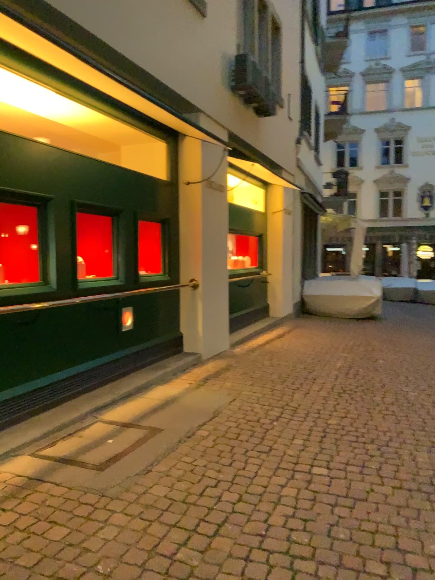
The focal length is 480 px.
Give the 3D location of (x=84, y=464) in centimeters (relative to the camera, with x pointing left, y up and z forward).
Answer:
(82, -112, 297)

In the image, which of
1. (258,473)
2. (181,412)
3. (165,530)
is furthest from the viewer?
(181,412)

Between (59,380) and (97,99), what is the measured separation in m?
2.51

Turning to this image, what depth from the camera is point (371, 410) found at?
420 cm

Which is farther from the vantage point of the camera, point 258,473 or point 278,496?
point 258,473

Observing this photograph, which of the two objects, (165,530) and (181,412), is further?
(181,412)

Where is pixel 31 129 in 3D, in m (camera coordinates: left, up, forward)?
(1.44, 1.20, 3.74)

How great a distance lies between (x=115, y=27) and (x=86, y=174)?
1.32 meters

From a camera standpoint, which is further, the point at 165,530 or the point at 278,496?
the point at 278,496

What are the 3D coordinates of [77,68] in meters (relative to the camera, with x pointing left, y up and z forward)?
(0.93, 1.43, 3.19)

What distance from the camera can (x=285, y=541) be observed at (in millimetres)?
2279

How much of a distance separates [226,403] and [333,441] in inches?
43.9

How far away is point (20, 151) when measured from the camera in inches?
142

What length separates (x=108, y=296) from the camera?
15.8 ft

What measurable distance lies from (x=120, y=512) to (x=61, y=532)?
0.31 m

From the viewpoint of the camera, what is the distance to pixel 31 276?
159 inches

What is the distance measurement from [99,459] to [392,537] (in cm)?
174

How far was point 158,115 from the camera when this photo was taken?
434 cm

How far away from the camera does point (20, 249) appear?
13.0ft

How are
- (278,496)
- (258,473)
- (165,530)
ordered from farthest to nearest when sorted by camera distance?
1. (258,473)
2. (278,496)
3. (165,530)

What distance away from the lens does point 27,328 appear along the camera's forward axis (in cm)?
373

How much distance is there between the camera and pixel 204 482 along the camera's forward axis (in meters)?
2.83

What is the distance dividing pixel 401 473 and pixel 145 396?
229cm
